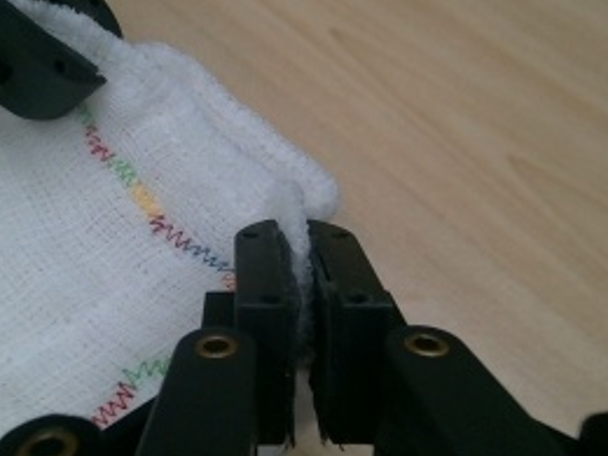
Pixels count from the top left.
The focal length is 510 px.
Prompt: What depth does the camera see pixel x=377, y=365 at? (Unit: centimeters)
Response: Close to 7.4 centimeters.

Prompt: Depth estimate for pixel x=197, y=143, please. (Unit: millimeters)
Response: 124 millimeters from the camera.

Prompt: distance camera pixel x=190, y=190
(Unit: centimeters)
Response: About 11.7 centimeters from the camera.

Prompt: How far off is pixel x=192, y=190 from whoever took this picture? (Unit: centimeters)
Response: Looks like 11.7 centimeters.

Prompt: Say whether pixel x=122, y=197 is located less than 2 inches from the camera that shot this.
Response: no

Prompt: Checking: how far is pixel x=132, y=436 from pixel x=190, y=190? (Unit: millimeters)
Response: That's roughly 67 millimeters.

